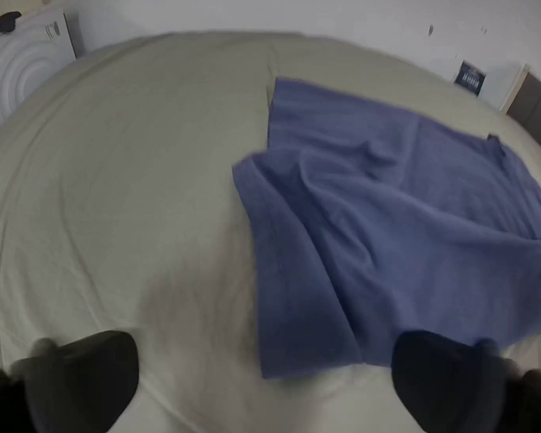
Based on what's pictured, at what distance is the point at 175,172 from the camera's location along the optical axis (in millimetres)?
198

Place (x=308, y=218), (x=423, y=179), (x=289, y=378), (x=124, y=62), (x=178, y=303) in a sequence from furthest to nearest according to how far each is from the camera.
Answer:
(x=124, y=62) > (x=423, y=179) > (x=308, y=218) > (x=178, y=303) > (x=289, y=378)

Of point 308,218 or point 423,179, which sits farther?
point 423,179

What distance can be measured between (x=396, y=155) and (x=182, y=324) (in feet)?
0.866

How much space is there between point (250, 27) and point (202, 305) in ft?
3.148

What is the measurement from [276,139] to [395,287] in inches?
7.13

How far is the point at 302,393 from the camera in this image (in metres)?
0.109

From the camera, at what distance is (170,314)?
0.132m

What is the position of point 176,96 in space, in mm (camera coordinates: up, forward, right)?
(176, 278, -136)

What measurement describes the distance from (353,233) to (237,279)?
102mm

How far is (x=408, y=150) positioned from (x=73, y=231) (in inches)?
14.77

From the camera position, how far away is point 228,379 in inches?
4.43

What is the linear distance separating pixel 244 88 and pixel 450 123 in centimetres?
37.6

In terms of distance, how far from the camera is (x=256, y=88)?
0.293 m

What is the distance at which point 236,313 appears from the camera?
0.446 feet

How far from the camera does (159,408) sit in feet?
0.313

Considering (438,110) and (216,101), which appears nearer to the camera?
(216,101)

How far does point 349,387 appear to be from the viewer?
0.366 ft

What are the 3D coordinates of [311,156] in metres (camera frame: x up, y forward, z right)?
(0.057, 0.206, 0.039)

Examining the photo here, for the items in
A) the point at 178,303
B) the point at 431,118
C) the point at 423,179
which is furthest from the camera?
the point at 431,118

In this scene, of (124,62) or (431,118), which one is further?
(124,62)

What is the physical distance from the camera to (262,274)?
0.152m

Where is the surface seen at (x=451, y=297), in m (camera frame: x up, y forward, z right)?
(-0.073, 0.154, 0.168)
